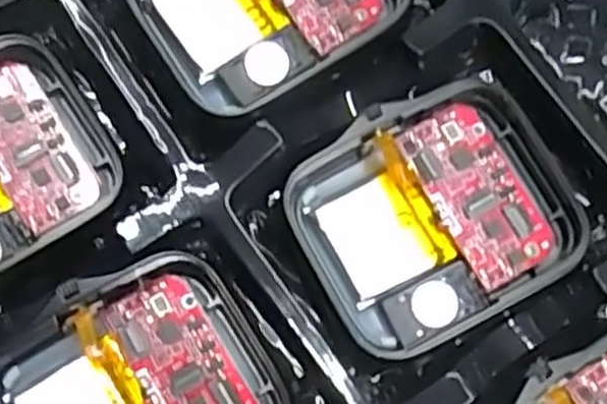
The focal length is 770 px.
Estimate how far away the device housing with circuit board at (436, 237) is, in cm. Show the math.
Opposite edges: (318, 279), (547, 150)
Actual span ≈ 4.3 cm
Apparent span = sqrt((547 - 318)^2 + (279 - 150)^2) = 263 px
Distance = focal length * actual span / apparent span = 770 * 4.3 / 263 = 12.6 cm
